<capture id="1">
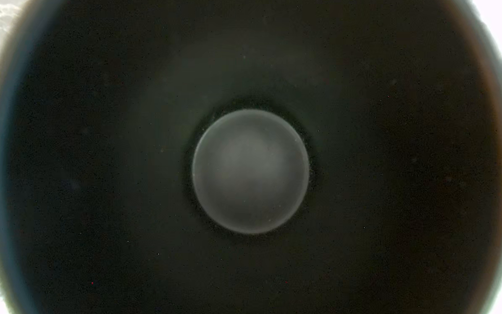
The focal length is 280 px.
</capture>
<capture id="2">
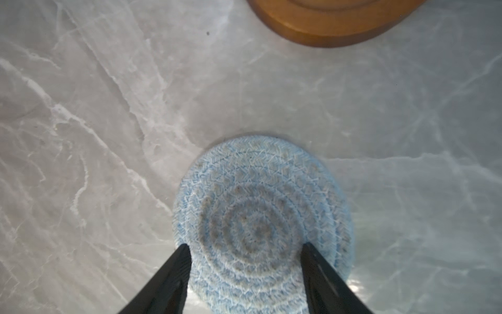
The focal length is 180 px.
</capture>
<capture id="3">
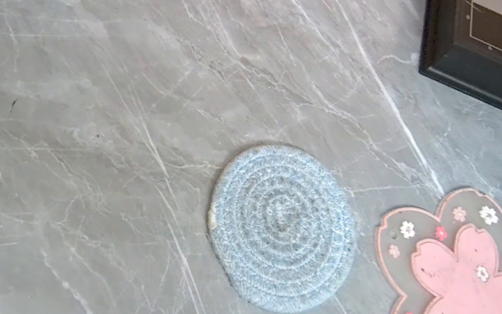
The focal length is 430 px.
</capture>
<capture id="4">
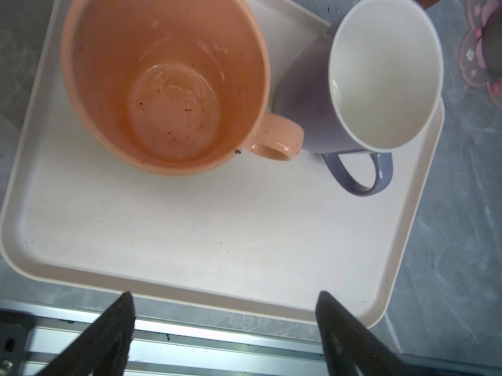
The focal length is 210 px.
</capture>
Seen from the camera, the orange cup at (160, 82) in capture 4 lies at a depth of sixteen centimetres.
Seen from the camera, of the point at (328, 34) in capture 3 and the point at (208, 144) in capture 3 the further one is the point at (328, 34) in capture 3.
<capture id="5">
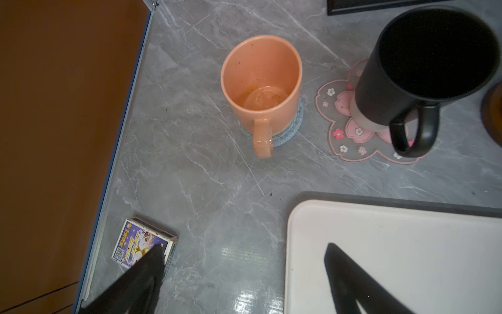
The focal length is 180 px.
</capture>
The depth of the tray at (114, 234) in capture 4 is seventeen centimetres.
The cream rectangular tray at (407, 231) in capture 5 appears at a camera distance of twenty-one centimetres.
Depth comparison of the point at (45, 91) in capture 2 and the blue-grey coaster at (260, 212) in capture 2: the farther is the point at (45, 91) in capture 2.
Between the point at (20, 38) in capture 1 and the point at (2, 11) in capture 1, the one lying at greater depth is the point at (2, 11) in capture 1.
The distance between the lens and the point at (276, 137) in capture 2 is ten centimetres.
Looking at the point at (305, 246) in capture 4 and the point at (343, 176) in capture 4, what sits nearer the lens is the point at (343, 176) in capture 4.
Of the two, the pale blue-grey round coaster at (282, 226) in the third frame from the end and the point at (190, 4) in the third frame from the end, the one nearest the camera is the pale blue-grey round coaster at (282, 226) in the third frame from the end.
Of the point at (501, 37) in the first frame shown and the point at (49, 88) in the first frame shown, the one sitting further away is the point at (501, 37) in the first frame shown.
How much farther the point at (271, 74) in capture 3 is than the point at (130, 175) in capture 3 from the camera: seven centimetres.
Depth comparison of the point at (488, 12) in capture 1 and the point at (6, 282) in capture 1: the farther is the point at (488, 12) in capture 1.
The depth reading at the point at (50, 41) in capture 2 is thirteen centimetres.
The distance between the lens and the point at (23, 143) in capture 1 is six centimetres.
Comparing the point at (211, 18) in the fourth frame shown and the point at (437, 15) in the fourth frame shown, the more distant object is the point at (437, 15) in the fourth frame shown.
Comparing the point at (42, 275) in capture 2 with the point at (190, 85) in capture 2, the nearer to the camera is the point at (190, 85) in capture 2.
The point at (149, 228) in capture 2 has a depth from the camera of twelve centimetres.
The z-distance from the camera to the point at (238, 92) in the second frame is ten centimetres.
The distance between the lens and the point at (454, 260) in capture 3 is thirty-three centimetres.
